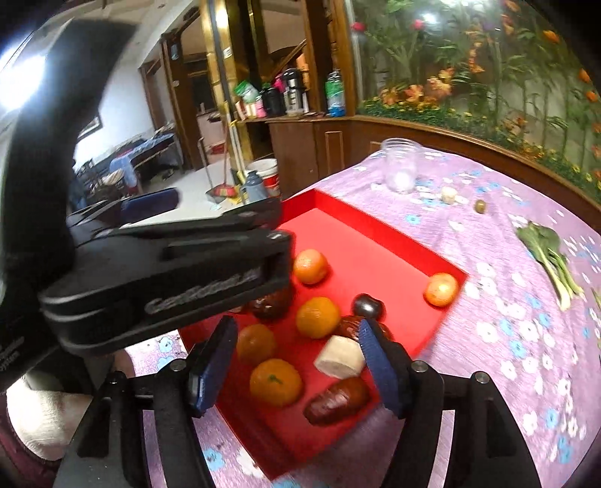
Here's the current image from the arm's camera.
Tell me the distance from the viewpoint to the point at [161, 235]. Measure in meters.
approximately 0.067 meters
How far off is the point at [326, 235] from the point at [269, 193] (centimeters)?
approximately 168.7 centimeters
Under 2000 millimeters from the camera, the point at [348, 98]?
yes
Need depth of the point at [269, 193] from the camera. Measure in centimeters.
approximately 186.9 centimeters
